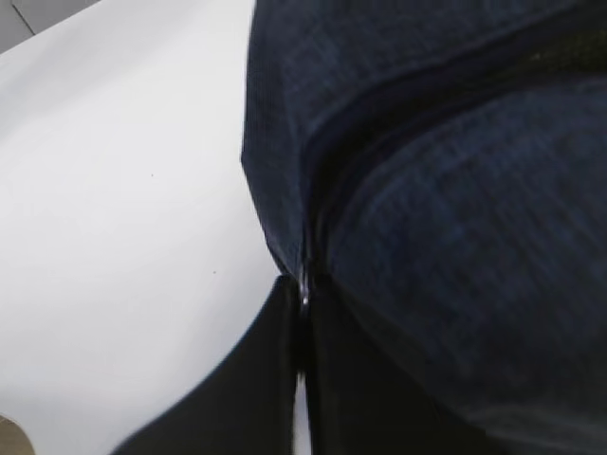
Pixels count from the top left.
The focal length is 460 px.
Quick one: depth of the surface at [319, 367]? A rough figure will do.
8 centimetres
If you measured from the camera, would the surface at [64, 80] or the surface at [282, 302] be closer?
the surface at [282, 302]
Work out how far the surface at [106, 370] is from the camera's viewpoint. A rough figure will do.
27 centimetres
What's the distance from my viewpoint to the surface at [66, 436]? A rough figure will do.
25 centimetres
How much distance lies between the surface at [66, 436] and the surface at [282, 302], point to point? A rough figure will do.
22 centimetres
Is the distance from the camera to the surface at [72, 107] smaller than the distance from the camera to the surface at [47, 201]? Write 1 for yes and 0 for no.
0
